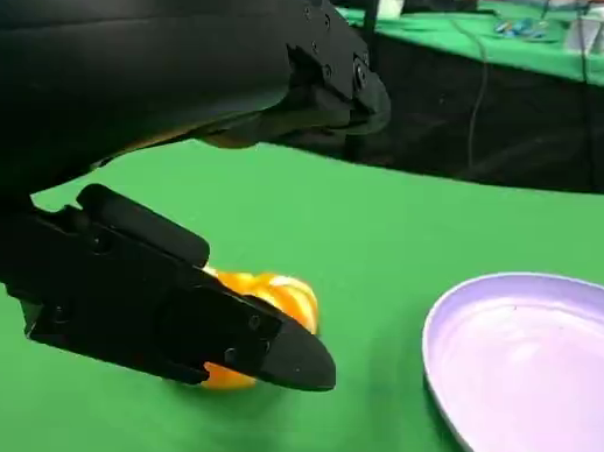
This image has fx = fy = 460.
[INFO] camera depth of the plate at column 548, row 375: 28 cm
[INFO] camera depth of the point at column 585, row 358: 29 cm
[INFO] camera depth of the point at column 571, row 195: 52 cm
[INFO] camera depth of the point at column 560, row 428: 25 cm
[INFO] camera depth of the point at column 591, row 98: 85 cm
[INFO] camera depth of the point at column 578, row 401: 27 cm
